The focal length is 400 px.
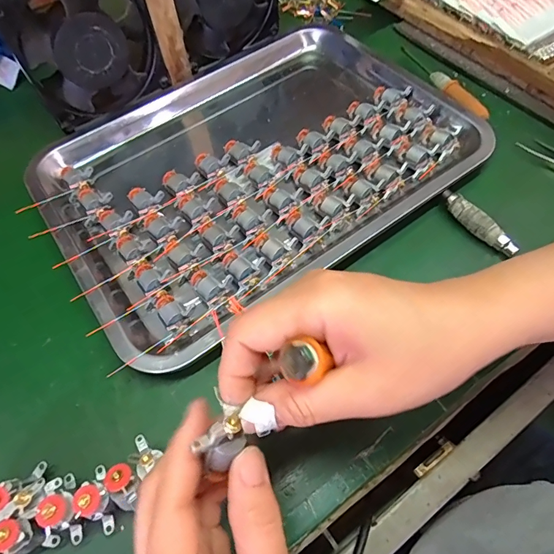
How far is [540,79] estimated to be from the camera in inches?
14.26

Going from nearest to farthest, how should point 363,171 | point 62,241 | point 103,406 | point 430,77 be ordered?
point 103,406, point 62,241, point 363,171, point 430,77

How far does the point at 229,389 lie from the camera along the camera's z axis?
6.77 inches

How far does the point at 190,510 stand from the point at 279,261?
0.589 ft

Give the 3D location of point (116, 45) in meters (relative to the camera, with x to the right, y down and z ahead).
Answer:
(-0.147, -0.211, 0.365)

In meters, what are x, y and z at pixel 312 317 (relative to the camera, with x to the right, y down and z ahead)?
(0.014, 0.016, 0.155)

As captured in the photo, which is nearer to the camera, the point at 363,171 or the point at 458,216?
the point at 458,216

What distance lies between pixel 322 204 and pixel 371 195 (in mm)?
40

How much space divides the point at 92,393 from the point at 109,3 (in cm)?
35.2

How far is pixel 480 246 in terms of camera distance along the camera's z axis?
1.016 feet

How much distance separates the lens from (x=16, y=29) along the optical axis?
0.321m

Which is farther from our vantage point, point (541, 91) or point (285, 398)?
point (541, 91)

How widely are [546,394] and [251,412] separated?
24.2cm

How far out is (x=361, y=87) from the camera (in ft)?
1.355

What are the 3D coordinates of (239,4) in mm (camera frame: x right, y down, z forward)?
(-39, -284, 417)

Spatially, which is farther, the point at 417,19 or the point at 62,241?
the point at 417,19

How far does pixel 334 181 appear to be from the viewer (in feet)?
1.124

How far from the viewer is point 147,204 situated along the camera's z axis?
333 mm

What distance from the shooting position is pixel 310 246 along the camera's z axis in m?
0.308

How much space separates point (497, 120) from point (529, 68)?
54 millimetres

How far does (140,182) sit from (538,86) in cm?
42.6

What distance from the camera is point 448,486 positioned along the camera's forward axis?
10.53 inches

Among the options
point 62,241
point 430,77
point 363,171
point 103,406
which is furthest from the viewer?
point 430,77
